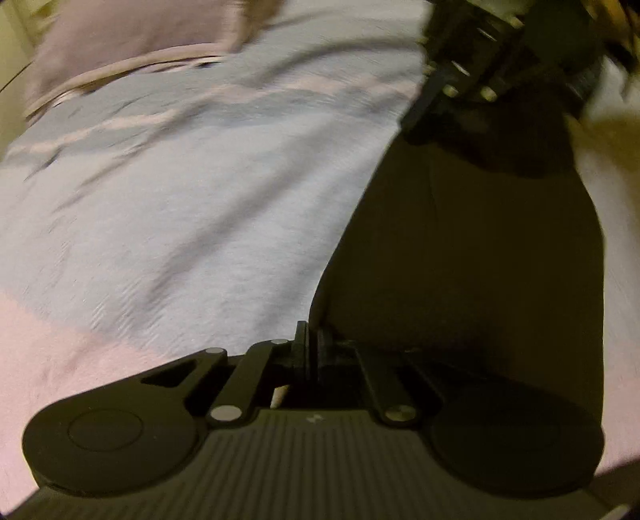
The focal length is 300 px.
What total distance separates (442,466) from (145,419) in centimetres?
6.3

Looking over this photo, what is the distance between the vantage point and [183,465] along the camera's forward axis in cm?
4.2

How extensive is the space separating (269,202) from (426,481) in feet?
0.54

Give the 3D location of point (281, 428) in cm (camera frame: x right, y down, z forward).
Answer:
(-0.8, 3.5, 5.6)

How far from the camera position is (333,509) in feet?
0.12

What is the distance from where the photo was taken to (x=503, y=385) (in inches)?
2.45

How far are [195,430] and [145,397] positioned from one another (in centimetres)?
1.9

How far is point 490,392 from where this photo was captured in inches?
2.40

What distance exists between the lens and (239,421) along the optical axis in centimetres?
5.7

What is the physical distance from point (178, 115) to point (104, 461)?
26.6 centimetres

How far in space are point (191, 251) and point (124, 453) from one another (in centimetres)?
13.9

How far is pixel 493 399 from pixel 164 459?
0.07 m

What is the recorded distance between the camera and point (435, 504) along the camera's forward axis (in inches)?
1.33

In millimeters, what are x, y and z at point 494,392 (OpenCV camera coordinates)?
(45, 33, 60)

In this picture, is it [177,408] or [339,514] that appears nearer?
[339,514]

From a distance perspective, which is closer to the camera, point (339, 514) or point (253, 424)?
point (339, 514)

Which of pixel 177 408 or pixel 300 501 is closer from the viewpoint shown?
pixel 300 501

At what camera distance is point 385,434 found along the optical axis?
0.175 ft

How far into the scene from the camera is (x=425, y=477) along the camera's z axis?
0.134 ft

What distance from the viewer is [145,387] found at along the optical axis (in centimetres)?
6.2

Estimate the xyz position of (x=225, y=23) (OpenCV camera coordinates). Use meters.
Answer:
(-0.129, -0.333, 0.294)
